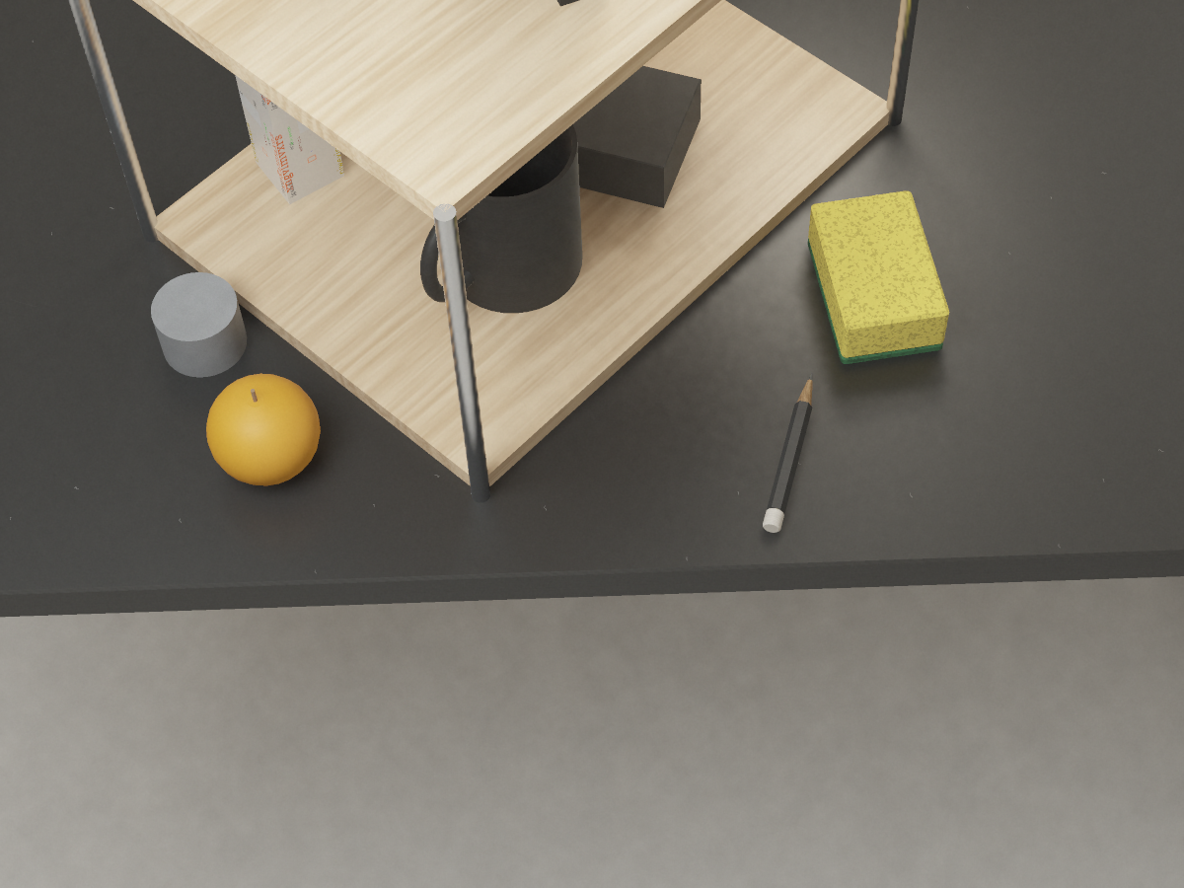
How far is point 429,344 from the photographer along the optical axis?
1310 millimetres

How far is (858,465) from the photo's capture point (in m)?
1.270

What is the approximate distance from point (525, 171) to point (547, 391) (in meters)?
0.147

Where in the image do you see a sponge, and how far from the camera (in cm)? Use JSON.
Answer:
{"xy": [877, 277], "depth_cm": 129.8}

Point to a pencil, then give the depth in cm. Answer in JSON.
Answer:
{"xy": [788, 460], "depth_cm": 126.1}

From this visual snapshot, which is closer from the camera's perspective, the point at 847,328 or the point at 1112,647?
the point at 847,328

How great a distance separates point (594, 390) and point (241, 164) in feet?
0.951

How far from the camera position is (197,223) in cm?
136.7

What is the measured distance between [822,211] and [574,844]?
95.1 centimetres

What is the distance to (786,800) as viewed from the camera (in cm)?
211.4

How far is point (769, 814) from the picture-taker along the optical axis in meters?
2.106

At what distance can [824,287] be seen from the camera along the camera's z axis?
1.327 m

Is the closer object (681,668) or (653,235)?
(653,235)

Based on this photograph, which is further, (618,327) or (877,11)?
(877,11)

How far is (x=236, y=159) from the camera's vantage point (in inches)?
54.97

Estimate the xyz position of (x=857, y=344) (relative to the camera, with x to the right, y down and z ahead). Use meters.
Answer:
(0.161, -0.060, 1.294)

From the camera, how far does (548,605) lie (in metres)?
2.242

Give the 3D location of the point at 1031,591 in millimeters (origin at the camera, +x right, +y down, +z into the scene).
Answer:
(461, 155, 2236)

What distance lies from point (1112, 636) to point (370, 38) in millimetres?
1339
